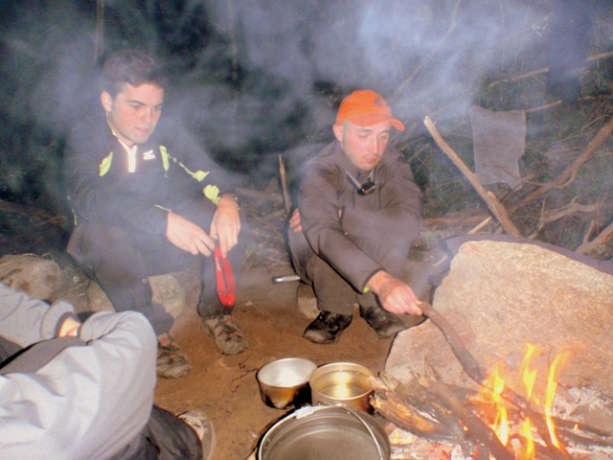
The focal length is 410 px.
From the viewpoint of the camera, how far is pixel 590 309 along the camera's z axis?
2.15 m

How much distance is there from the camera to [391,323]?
3588 mm

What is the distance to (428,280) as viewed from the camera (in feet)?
13.3

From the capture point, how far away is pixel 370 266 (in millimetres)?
2738

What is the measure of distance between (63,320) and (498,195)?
5.49 metres

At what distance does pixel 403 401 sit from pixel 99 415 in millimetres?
1497

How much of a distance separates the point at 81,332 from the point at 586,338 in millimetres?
2518

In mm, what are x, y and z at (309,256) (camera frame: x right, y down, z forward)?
(30, 239, 3678)

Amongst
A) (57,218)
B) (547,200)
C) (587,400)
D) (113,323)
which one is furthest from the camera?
(57,218)

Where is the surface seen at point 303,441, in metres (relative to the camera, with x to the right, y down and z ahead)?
(-0.02, 1.04, 1.99)

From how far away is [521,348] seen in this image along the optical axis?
7.84 ft

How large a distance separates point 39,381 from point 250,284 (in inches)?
142

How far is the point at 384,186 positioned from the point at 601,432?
2.28 m

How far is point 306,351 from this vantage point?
137 inches

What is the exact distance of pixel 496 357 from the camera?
2439mm

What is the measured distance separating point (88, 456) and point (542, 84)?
248 inches

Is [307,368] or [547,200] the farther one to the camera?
[547,200]

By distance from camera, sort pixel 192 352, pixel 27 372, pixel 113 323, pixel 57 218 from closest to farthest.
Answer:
1. pixel 27 372
2. pixel 113 323
3. pixel 192 352
4. pixel 57 218

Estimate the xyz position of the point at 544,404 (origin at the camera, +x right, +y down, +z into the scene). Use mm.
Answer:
(1279, 940, 2182)

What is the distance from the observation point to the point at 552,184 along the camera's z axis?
4.35 meters

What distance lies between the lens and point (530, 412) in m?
2.06

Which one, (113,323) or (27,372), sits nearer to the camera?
(27,372)
